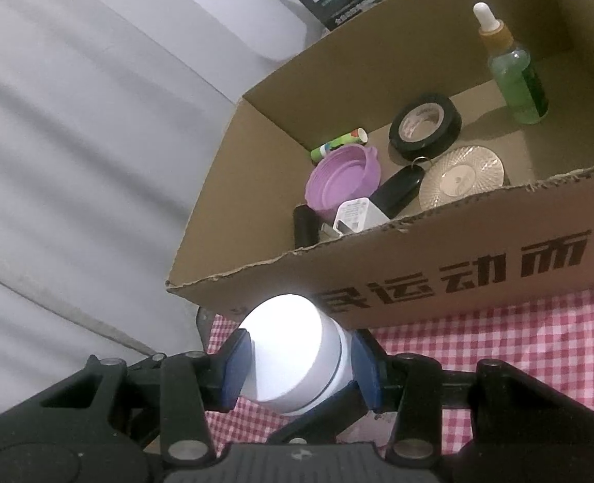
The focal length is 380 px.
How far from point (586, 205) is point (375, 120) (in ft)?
0.872

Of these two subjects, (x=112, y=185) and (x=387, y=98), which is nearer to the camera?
(x=387, y=98)

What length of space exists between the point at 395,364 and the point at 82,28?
146.0 centimetres

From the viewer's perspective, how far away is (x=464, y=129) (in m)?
0.278

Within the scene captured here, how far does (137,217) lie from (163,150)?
0.247 meters

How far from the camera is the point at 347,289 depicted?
0.198 m

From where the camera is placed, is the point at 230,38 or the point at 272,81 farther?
the point at 230,38

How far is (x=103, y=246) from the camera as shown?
1080 mm

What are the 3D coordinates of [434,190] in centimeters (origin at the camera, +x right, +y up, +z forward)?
(8.1, 3.1, 21.7)

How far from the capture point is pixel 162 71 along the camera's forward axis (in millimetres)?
1249

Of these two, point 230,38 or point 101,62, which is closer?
point 101,62

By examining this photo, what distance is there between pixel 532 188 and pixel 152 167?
4.154 ft

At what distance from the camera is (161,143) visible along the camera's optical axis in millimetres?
1231

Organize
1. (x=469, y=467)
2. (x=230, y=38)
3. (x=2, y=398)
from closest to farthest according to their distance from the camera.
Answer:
(x=469, y=467) → (x=2, y=398) → (x=230, y=38)

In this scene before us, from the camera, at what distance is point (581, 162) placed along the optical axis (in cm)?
19.1

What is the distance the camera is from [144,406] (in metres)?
0.087

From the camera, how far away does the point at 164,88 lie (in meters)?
1.230

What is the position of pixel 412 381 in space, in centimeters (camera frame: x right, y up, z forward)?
(2.7, -3.2, 8.3)

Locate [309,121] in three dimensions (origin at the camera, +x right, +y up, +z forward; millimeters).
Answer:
(12, 118, 367)

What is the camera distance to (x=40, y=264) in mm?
918

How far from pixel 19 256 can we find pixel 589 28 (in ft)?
3.934

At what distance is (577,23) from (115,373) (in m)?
0.295

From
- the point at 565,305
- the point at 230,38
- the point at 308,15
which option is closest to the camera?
the point at 565,305
